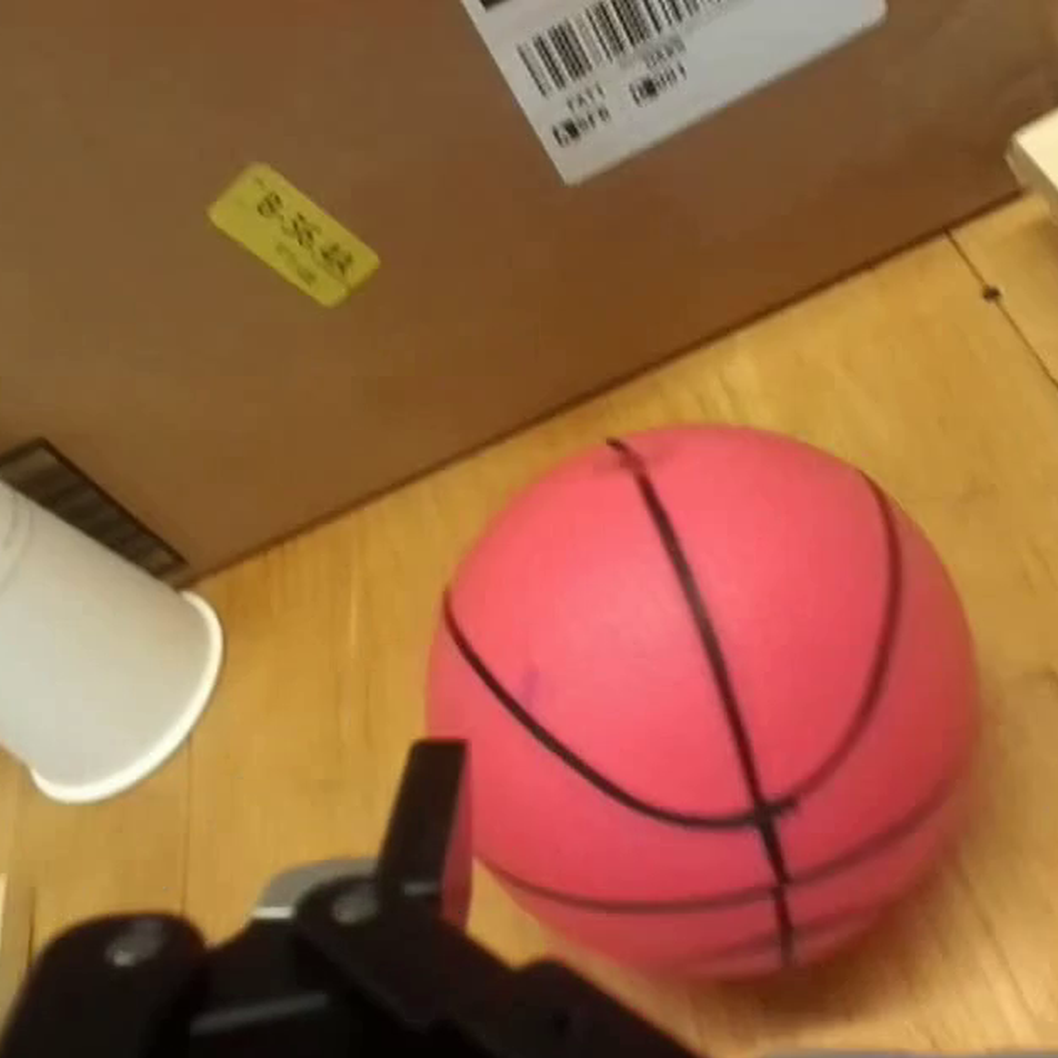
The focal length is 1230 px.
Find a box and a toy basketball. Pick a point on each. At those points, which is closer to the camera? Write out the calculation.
Box: at (234, 246), depth: about 37.6 cm
Toy basketball: at (704, 660), depth: about 20.9 cm
Comparison: 20.9 < 37.6
Closer: toy basketball
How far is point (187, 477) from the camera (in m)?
0.446
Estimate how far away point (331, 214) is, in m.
0.371
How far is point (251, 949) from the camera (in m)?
0.117
